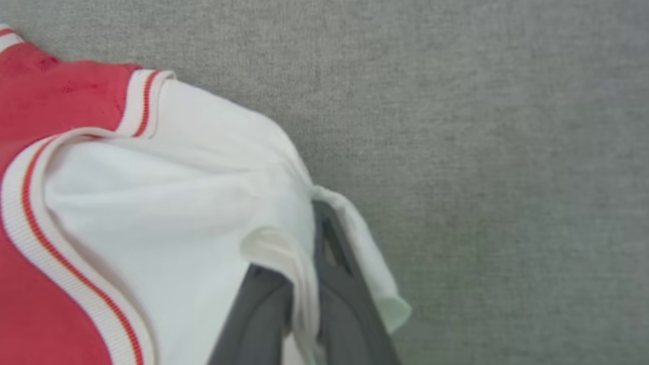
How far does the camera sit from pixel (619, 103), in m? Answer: Around 0.141 meters
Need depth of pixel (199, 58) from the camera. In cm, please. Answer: Around 15.8 centimeters
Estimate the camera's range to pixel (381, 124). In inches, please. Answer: Around 5.7 inches
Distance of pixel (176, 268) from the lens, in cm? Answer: Around 12.5 centimeters
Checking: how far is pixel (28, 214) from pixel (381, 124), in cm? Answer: Around 12.1 centimeters
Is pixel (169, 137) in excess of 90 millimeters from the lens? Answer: Yes
